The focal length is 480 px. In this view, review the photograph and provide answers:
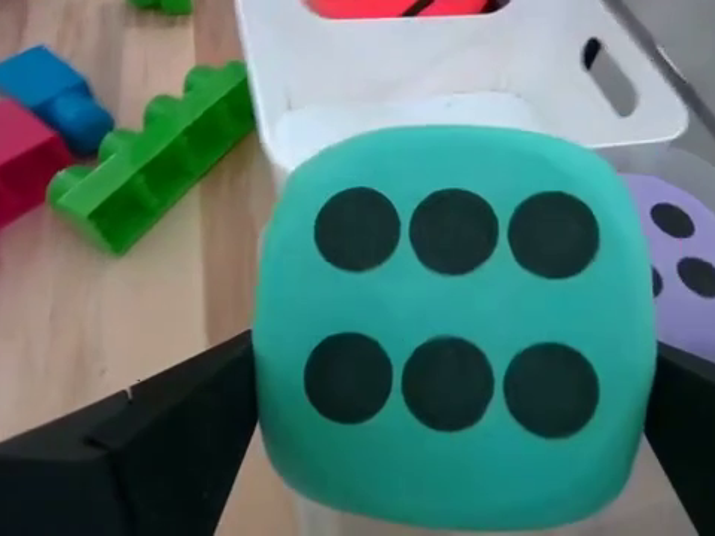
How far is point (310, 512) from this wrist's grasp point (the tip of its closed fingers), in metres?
0.12

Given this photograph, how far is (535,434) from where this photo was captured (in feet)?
0.28

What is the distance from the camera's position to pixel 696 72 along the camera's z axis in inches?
70.90

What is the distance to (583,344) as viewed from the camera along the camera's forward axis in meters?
0.08

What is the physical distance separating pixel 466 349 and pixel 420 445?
0.064 feet

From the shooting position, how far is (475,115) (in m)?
0.32

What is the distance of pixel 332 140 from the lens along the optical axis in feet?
0.97

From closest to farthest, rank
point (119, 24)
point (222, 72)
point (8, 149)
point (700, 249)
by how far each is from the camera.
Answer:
1. point (700, 249)
2. point (8, 149)
3. point (222, 72)
4. point (119, 24)

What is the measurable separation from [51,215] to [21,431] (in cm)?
11.0

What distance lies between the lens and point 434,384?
88 mm

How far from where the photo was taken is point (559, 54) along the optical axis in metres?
0.28

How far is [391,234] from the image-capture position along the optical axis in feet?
0.30

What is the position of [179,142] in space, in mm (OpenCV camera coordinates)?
(-89, -63, 254)

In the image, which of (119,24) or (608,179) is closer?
(608,179)

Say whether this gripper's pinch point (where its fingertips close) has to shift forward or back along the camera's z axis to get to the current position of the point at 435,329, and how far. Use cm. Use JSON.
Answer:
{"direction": "back", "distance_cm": 1.9}

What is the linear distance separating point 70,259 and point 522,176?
9.20 inches

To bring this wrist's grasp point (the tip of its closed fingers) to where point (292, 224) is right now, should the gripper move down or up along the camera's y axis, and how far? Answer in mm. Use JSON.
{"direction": "up", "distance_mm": 27}

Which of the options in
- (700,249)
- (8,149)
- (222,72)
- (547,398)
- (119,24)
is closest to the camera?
(547,398)

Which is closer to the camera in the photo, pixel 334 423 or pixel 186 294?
pixel 334 423

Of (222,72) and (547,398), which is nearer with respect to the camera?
(547,398)

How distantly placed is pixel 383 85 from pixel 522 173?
0.24m

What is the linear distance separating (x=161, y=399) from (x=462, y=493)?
0.05 metres

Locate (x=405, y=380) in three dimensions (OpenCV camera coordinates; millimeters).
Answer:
(9, 21, 89)

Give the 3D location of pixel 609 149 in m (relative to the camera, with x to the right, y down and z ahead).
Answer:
(0.108, -0.051, 0.198)

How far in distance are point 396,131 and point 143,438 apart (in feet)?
0.22

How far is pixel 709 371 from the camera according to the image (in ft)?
0.26

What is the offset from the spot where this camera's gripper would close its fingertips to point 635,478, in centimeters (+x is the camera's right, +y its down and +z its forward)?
(10.2, 7.5, 9.6)
